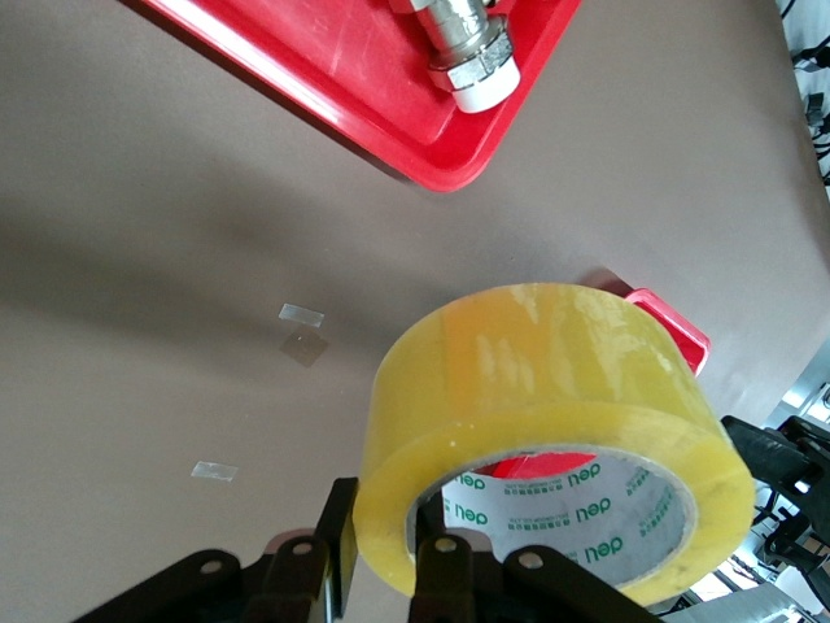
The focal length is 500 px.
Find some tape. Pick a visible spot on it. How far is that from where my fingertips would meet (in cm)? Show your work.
Where the fingertips would meet: pixel (387, 507), depth ~ 16.4 cm
Tape: pixel (528, 369), depth ~ 11.7 cm
Forward = object depth - fingertip depth = 11.7 - 16.4 = -4.7 cm
Right of the fingertips ~ 3.6 cm
Down from the fingertips ~ -5.0 cm
Total distance = sqrt(forward**2 + right**2 + down**2) = sqrt((-4.7)**2 + 3.6**2 + (-5.0)**2) = 7.7 cm
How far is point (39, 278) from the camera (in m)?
0.250
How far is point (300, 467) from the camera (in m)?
0.404
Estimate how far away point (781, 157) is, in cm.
58.9
